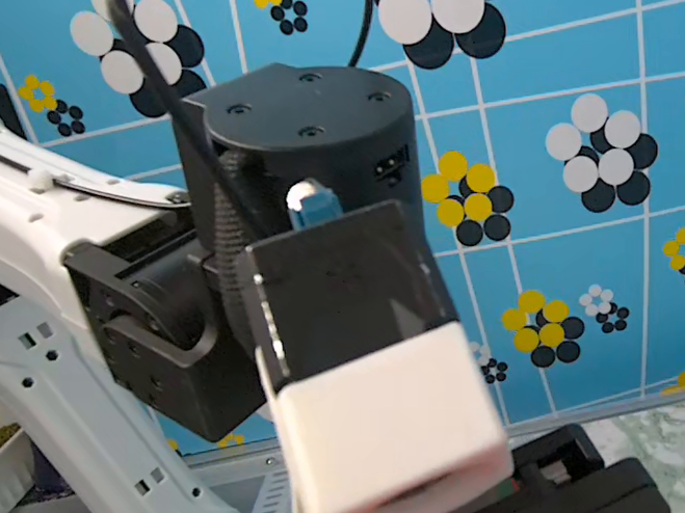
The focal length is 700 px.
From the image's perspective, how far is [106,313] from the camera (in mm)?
300

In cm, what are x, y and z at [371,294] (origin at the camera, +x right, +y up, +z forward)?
(0.6, -0.6, 11.5)

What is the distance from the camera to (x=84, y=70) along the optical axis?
2.321 feet

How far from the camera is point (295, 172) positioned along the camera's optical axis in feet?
0.646

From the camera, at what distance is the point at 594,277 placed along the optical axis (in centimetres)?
69.4

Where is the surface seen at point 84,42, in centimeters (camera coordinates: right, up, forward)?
(-21.0, 17.3, 69.7)

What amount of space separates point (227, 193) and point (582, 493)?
122 millimetres

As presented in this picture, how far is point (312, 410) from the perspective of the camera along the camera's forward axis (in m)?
0.106

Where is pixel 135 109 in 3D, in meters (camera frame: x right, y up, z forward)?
(-0.175, 0.124, 0.714)

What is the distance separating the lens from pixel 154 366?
282 millimetres

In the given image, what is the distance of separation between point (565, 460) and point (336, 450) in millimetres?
103

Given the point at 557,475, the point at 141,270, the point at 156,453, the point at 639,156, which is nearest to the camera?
the point at 557,475

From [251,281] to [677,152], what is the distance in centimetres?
61.5

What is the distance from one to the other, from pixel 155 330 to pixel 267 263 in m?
0.170

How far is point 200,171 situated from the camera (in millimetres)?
228

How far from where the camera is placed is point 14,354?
1.523 feet

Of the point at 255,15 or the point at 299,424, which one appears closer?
the point at 299,424

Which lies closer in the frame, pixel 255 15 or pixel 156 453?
pixel 156 453

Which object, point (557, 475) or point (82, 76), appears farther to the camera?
point (82, 76)

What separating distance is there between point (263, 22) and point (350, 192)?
1.623 feet

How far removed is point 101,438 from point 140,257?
21.1cm

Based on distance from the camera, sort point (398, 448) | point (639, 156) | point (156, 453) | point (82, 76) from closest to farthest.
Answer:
point (398, 448) → point (156, 453) → point (639, 156) → point (82, 76)

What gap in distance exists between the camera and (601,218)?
2.185 ft
